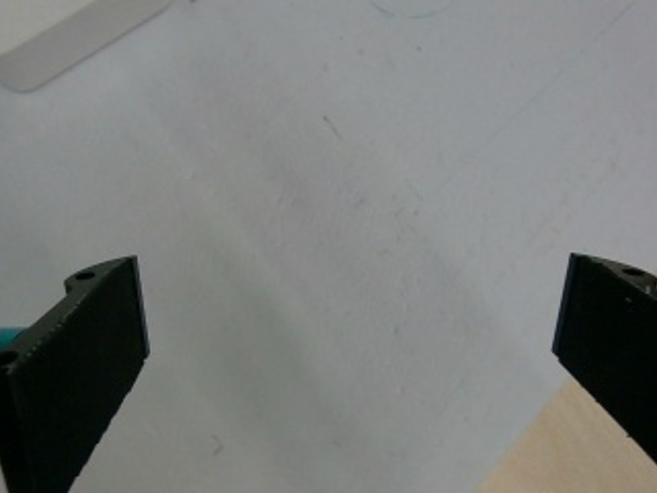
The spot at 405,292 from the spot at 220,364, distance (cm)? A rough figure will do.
approx 9 centimeters

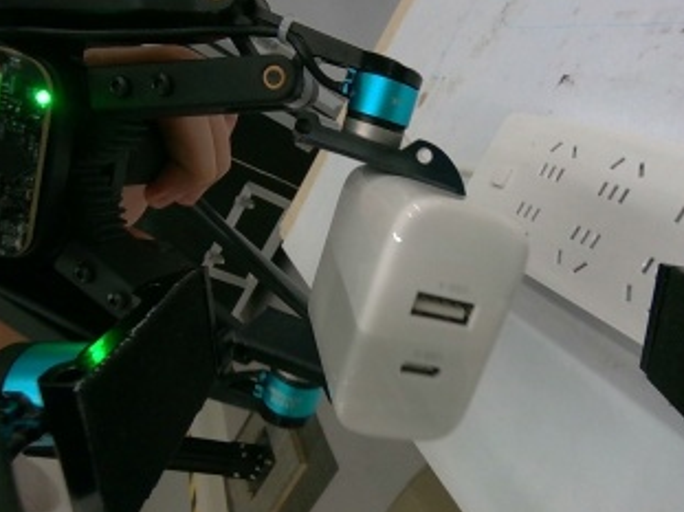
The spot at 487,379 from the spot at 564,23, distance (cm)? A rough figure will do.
approx 26 centimeters

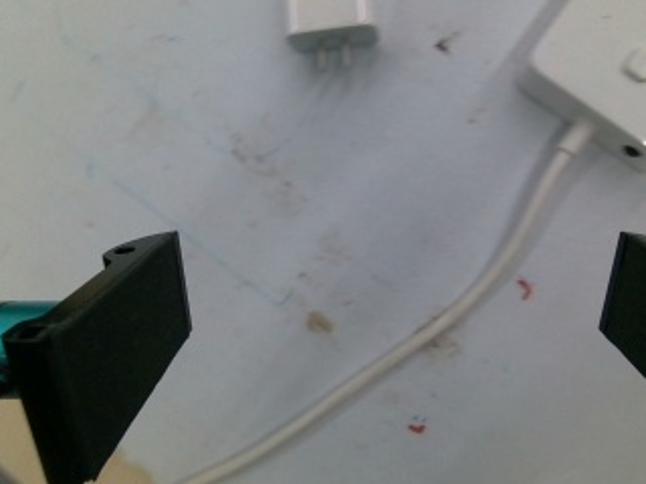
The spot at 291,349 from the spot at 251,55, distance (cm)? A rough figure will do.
approx 17 centimeters

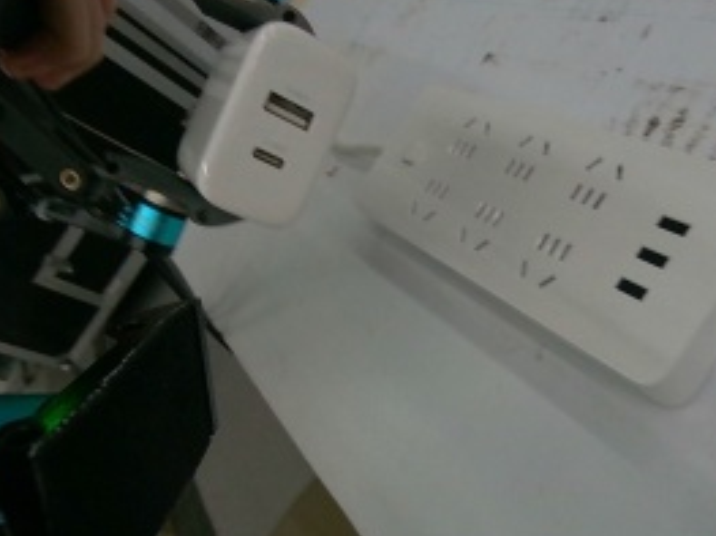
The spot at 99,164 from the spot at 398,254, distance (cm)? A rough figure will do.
approx 20 centimeters

